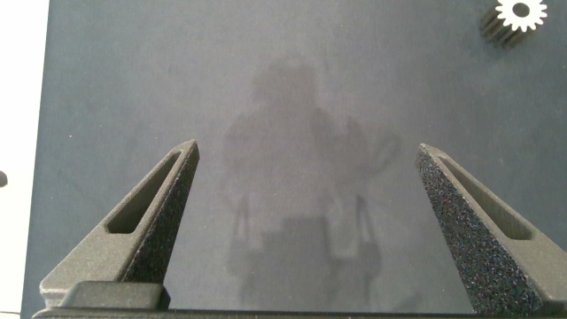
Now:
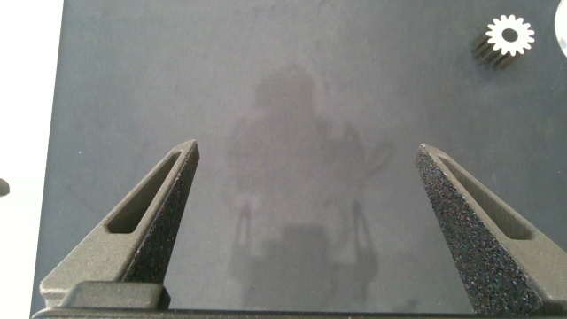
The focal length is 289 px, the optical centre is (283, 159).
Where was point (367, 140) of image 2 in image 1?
[369, 122]
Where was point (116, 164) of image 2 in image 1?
[109, 148]
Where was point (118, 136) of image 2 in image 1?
[110, 118]
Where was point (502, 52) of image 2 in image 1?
[513, 28]
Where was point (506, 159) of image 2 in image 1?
[514, 141]
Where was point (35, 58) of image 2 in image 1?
[22, 38]
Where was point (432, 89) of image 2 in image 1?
[438, 69]
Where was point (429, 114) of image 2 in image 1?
[434, 95]
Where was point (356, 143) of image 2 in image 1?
[358, 125]
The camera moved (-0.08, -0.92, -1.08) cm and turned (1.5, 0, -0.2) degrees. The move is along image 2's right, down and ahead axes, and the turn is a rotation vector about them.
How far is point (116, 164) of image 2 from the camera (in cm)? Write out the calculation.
Same point in image 1: (109, 148)
Lens distortion: small
Corrected for the turn = (109, 148) rotated by (-1.5, 0, 0.2) degrees = (109, 155)
Disparity in y = 155 - 164 = -9 px, too small to triangulate
Estimated depth ~ 29.1 cm
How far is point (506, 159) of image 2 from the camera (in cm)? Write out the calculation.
Same point in image 1: (514, 141)
Lens distortion: small
Corrected for the turn = (514, 141) rotated by (-1.5, 0, 0.2) degrees = (514, 149)
Disparity in y = 149 - 159 = -10 px
Pixels from centre = 149 - 159 = -10 px
Depth = (focal length * move down - pixels from centre * move ahead) / disparity = (289 * (-0.92) - (-10) * (-1.08)) / (-10) = (-265.88 - 10.8) / (-10) = -276.68 / (-10) = 27.7 cm
